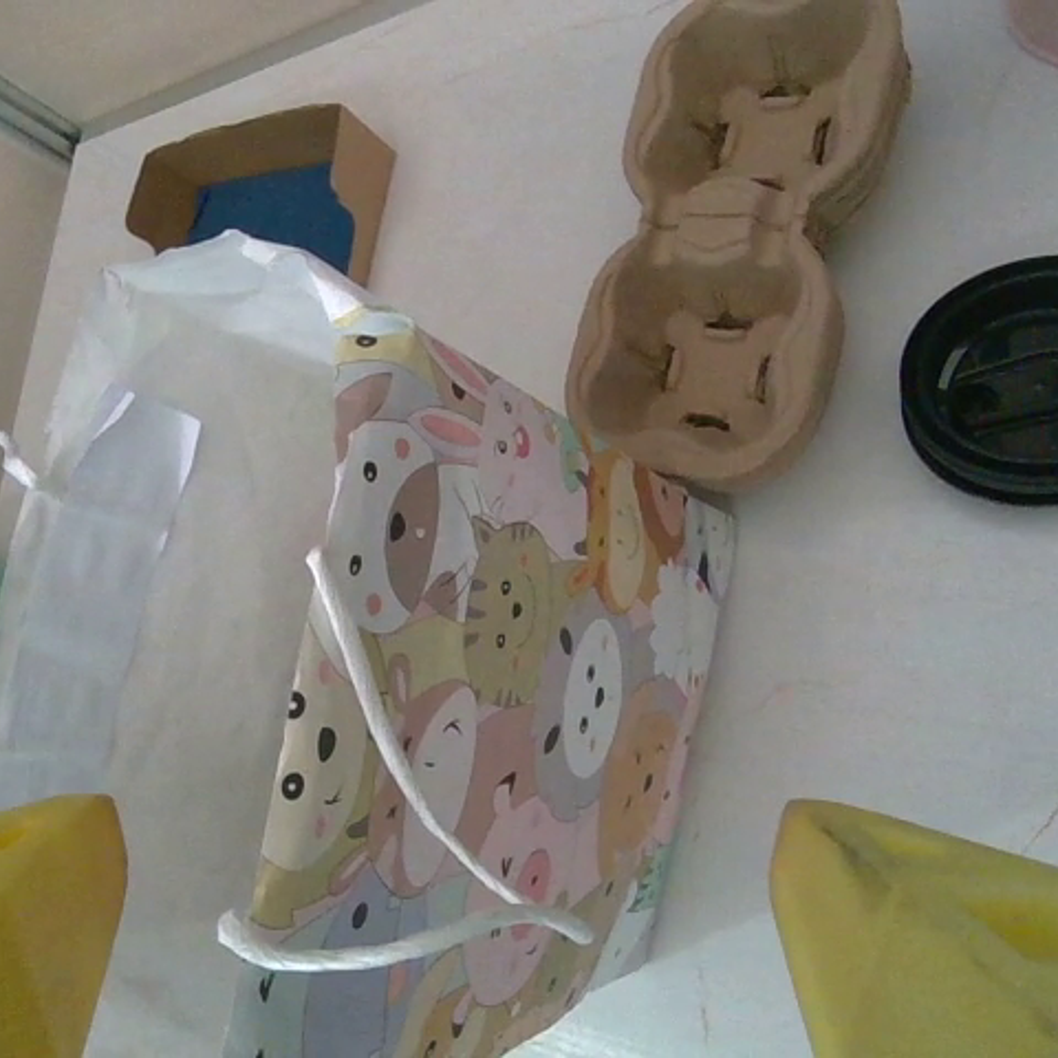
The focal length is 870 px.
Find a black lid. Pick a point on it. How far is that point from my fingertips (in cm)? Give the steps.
Where the fingertips would meet: at (449, 838), depth ≈ 9.4 cm
Black lid: at (1026, 362), depth ≈ 32.6 cm
Ahead = object depth - fingertip depth = 32.6 - 9.4 = 23.2 cm
Right of the fingertips ≈ 22.2 cm
Down from the fingertips ≈ -9.7 cm
Total distance = sqrt(ahead^2 + right^2 + down^2) = sqrt(23.2^2 + 22.2^2 + (-9.7)^2) = 33.5 cm
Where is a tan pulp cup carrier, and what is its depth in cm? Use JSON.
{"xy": [772, 100], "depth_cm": 39.2}
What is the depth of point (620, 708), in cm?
29.5
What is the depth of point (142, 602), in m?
0.29
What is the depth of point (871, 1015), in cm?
7.4
